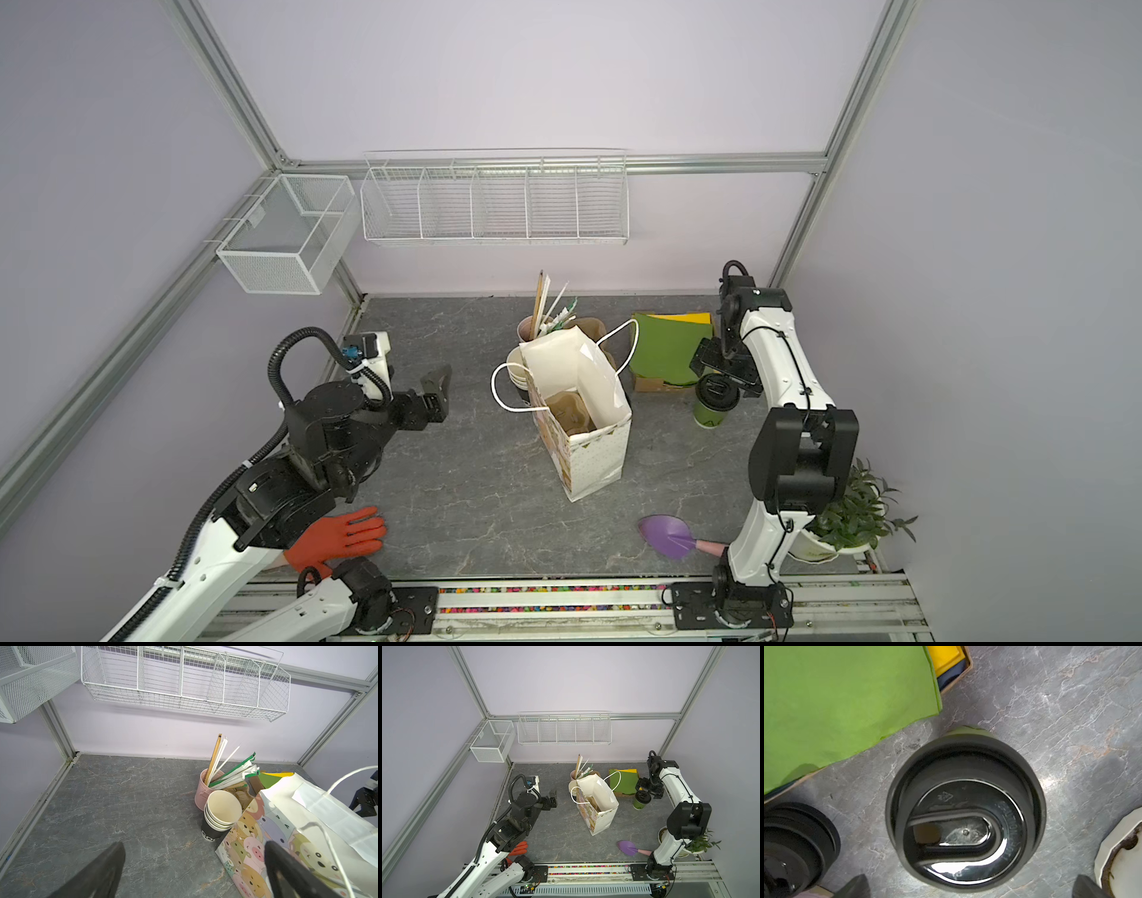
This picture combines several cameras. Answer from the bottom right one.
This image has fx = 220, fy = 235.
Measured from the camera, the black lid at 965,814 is 104 mm away.
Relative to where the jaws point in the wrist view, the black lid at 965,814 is 20 mm up.
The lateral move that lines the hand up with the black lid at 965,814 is 1 mm to the left.
